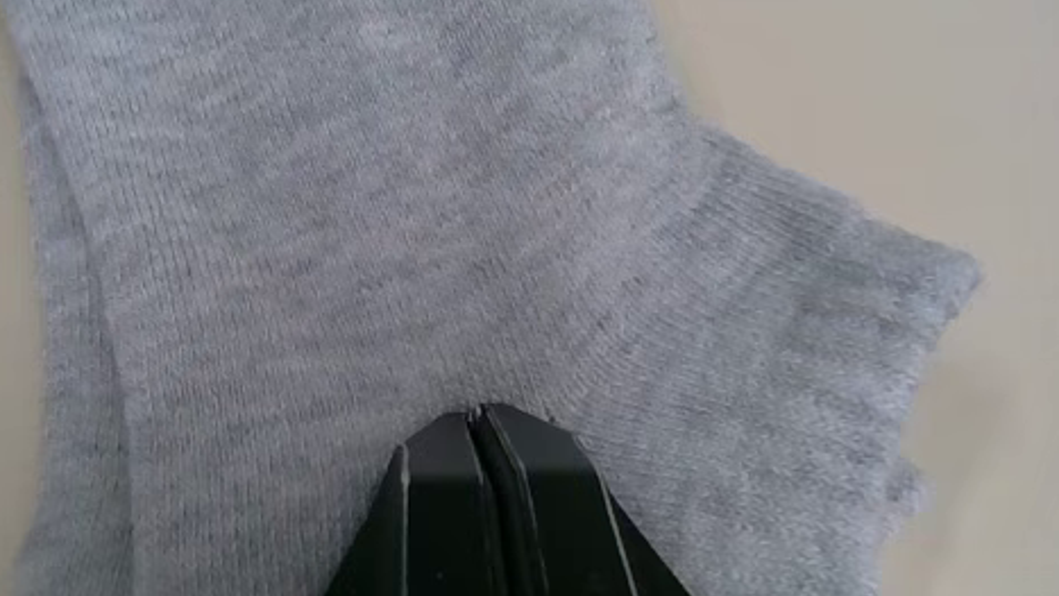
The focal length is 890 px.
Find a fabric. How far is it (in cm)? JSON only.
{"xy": [375, 173], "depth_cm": 10.7}
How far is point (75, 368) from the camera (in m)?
0.097
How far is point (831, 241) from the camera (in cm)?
9.8
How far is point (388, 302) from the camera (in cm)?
10.0
